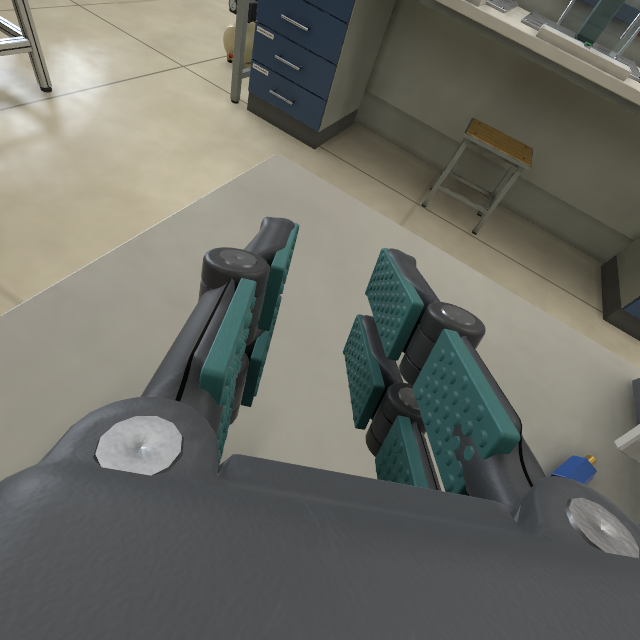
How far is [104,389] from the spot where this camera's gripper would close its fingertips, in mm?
125

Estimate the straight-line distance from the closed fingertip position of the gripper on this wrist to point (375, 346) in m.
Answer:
0.022

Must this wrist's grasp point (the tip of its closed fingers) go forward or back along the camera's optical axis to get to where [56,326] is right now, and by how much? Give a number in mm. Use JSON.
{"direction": "forward", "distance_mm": 60}

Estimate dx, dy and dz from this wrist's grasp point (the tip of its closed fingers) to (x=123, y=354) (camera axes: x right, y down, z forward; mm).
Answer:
(-107, 20, 61)

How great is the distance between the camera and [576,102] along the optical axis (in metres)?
1.722

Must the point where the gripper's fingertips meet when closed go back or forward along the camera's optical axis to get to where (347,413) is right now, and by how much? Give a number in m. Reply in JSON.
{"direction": "forward", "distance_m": 0.078}

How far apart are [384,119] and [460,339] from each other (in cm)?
250.3

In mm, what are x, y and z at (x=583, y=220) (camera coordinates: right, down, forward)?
(1518, -573, 2041)

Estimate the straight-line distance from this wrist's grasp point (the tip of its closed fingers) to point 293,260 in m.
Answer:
0.146

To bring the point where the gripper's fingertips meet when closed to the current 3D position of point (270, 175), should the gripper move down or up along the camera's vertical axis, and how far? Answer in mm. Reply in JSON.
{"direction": "up", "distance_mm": 130}

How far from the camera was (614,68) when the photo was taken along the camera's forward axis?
1.210 metres

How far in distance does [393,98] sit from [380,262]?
2.378m

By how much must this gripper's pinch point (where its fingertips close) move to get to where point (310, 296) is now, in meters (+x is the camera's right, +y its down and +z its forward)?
(-0.008, -0.015, 0.122)

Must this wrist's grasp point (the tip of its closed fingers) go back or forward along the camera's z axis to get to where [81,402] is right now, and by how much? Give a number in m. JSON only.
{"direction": "forward", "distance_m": 0.042}

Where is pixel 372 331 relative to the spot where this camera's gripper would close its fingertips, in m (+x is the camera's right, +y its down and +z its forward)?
(0.019, 0.006, 0.008)

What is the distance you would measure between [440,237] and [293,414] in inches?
70.41

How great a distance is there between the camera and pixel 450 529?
0.124 ft

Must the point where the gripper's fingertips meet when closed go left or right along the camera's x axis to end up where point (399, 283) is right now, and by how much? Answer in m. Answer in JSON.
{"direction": "right", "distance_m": 0.023}

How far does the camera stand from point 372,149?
215.4cm

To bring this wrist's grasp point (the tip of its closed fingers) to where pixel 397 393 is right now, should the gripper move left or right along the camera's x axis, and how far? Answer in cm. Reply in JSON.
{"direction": "right", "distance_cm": 2.2}
